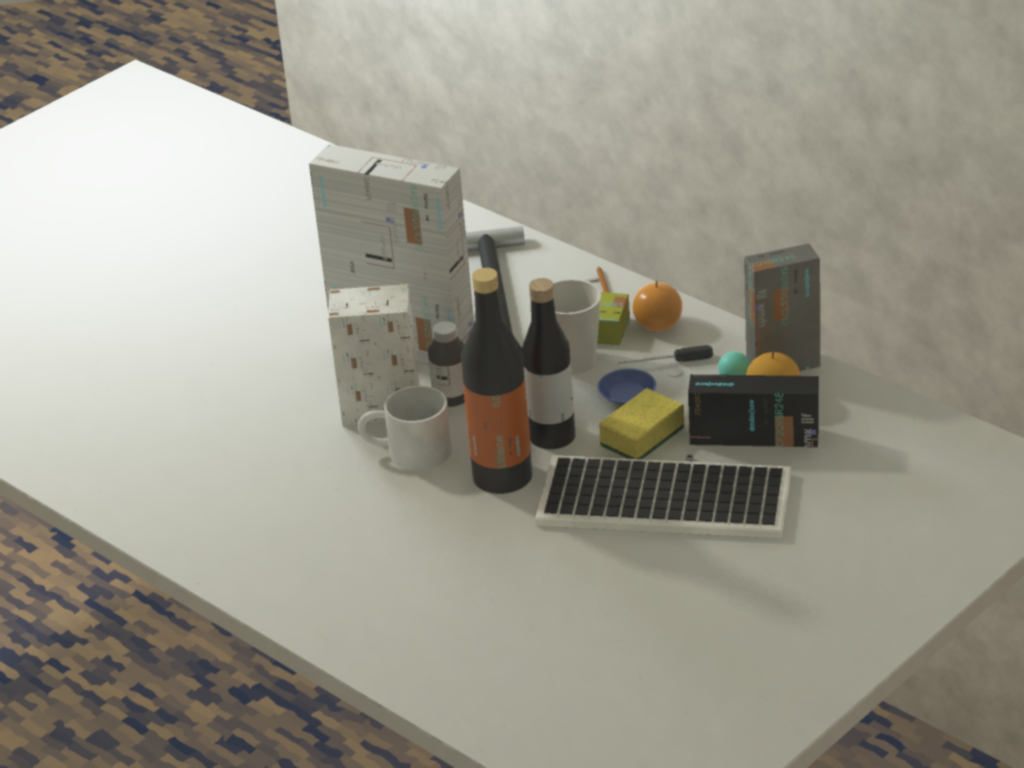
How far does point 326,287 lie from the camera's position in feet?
11.621

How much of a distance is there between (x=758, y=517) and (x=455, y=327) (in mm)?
490

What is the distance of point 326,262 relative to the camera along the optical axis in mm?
3517

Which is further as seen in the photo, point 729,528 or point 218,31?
point 218,31

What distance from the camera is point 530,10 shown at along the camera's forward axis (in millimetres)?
4079

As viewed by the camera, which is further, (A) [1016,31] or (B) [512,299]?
(B) [512,299]

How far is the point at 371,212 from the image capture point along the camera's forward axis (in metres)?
3.433

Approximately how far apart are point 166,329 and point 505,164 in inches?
33.26

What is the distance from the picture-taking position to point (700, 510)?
10.551ft

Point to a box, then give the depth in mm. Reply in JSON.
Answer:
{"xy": [753, 410], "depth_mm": 3308}

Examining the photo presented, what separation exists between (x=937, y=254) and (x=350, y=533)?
0.995 m

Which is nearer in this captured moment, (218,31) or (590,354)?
(590,354)

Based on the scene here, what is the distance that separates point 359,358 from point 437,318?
153mm

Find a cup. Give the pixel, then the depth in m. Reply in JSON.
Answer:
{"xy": [578, 320], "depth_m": 3.438}

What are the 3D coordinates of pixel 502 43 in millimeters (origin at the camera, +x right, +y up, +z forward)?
(-15, 536, 4163)

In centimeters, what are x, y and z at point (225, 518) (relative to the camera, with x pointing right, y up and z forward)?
(-35.7, -16.8, 329.5)

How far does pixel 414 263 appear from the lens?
344.9 cm

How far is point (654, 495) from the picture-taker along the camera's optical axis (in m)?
3.250

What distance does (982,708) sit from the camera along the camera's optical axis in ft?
13.506
